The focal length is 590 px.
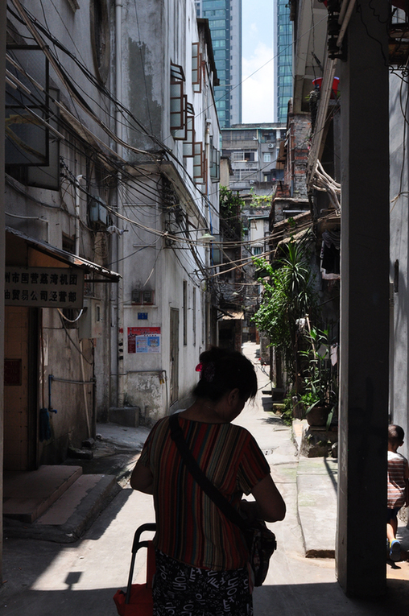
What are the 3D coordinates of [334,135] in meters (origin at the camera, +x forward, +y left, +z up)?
(10.73, -2.35, 3.11)

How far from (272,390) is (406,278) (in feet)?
40.9

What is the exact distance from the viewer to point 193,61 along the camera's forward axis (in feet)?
68.0

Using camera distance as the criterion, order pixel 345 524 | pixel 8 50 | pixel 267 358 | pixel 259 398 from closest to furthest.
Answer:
pixel 345 524
pixel 8 50
pixel 259 398
pixel 267 358

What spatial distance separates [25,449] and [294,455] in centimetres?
492

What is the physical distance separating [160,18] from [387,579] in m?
12.7

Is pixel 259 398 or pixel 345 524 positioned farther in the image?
pixel 259 398

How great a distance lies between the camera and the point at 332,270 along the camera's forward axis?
9.99 metres

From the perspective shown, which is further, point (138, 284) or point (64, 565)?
point (138, 284)

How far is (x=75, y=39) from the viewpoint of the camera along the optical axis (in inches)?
398

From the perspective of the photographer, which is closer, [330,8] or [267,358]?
[330,8]

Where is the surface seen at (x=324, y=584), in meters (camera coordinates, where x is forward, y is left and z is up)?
(4.43, -0.91, -2.08)

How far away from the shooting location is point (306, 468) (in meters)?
8.71

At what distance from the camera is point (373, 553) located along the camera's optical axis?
4.09 m

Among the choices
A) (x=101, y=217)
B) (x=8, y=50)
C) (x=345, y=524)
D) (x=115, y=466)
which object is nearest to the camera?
(x=345, y=524)

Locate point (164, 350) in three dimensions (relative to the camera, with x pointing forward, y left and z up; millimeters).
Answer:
(13333, 901, -966)

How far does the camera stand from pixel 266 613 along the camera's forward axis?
3946mm

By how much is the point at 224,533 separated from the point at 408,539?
372 cm

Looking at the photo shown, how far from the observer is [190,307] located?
20124 millimetres

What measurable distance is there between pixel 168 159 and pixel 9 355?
698 centimetres

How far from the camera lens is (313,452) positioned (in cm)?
972

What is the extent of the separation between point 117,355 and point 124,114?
5.39 meters

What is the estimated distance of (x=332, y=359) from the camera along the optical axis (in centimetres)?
985
